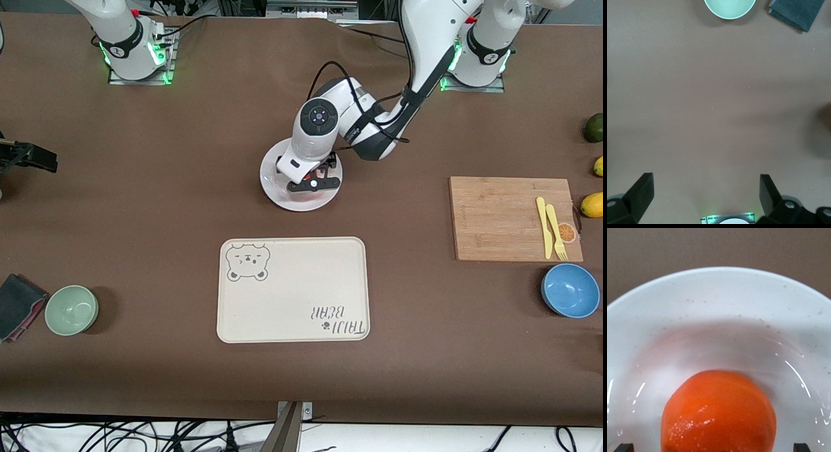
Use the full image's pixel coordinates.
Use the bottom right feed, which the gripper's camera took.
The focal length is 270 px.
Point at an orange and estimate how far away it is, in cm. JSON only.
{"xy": [719, 431], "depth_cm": 14.5}
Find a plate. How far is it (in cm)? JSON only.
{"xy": [729, 317], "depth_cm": 16.8}
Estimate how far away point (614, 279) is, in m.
0.17
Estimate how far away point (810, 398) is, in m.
0.20
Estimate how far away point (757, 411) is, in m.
0.16
